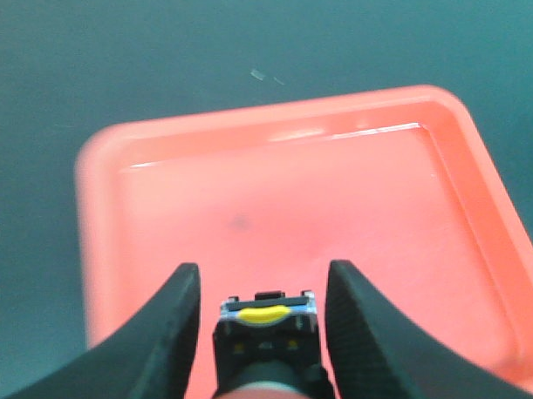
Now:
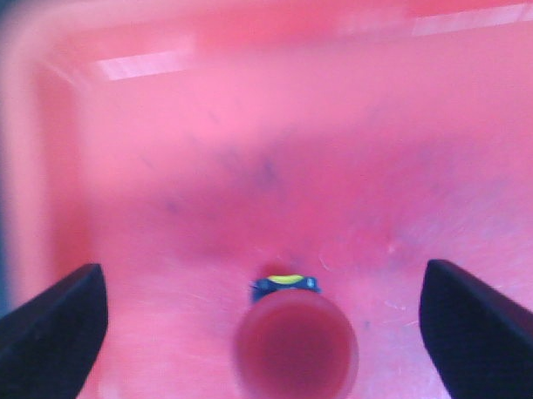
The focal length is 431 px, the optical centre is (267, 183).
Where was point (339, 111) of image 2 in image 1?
[282, 184]
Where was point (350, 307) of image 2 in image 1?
hidden
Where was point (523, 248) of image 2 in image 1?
[395, 263]
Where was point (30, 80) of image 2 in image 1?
[95, 167]
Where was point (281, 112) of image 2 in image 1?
[247, 185]
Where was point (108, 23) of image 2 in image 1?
[145, 134]
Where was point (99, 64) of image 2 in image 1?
[136, 157]
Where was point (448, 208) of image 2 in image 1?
[350, 241]
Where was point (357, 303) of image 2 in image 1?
hidden
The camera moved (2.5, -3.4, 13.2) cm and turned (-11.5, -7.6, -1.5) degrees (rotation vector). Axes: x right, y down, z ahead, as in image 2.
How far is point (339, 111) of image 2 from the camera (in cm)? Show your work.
Same point in image 1: (282, 184)
Lens distortion: small
Corrected for the turn = (282, 184) rotated by (11.5, 7.6, 1.5) degrees = (342, 97)
Parallax in y = 97 − 111 = -14 px
Pixels from centre = 97 − 183 = -86 px
Depth = (focal length × move down − pixels from centre × move ahead) ÷ parallax = (431 × (-3.4) − (-86) × 13.2) ÷ (-14) = (-1465.4 − (-1135.2)) ÷ (-14) = -330.2 ÷ (-14) = 23.6 cm
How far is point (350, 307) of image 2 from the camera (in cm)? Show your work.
Same point in image 1: hidden, so can't triangulate
Depth ≈ 21.1 cm
